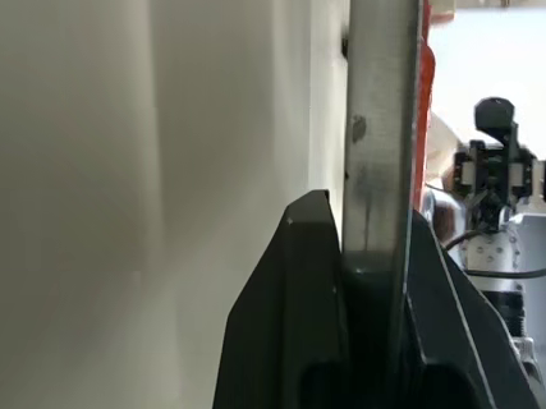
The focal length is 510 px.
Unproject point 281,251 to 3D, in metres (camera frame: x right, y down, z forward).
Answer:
(0.001, 0.007, 0.076)

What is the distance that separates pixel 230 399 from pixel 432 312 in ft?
0.09

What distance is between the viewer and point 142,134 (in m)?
0.10

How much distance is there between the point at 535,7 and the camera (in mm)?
376

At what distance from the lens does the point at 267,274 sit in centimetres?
7.3

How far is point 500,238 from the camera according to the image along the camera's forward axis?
0.42m

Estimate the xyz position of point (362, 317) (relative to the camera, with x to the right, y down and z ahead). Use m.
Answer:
(0.011, 0.014, 0.064)

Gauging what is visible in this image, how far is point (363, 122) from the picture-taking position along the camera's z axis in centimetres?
6.0

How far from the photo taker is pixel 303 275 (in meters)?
0.07

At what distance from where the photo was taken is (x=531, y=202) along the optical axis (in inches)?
15.34

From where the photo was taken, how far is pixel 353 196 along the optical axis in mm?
63

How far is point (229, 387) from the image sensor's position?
6.2 centimetres

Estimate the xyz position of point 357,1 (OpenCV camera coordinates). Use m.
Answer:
(0.010, -0.025, 0.059)
